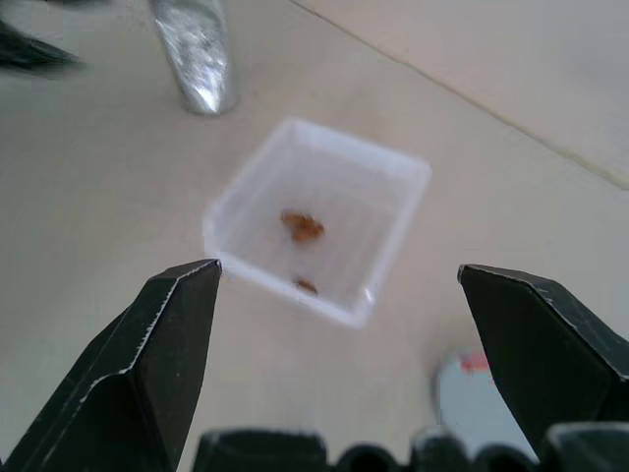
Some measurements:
front-most of the point at (495, 288), the point at (356, 345): the point at (495, 288)
the point at (297, 242) range from camera: 26.2 centimetres
nearer of the point at (291, 236) and the point at (428, 395): the point at (428, 395)
distance camera to the point at (338, 371): 21.4 centimetres
the point at (339, 30) range from camera: 41.1 centimetres
distance the point at (339, 30) to the point at (356, 345): 33.8 centimetres
